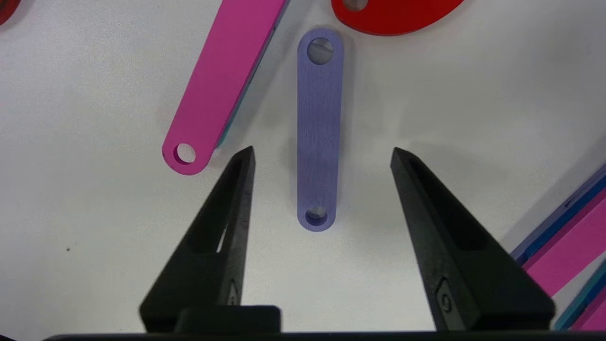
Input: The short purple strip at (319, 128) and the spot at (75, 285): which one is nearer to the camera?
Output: The short purple strip at (319, 128)
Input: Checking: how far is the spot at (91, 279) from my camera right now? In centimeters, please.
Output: ~16.9 centimeters
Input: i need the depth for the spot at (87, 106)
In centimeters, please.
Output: ~13.8 centimeters
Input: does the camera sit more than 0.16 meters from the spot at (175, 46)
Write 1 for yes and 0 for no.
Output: 0
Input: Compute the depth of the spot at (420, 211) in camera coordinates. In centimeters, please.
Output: ~9.3 centimeters
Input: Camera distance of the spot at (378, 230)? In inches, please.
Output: ~5.9 inches
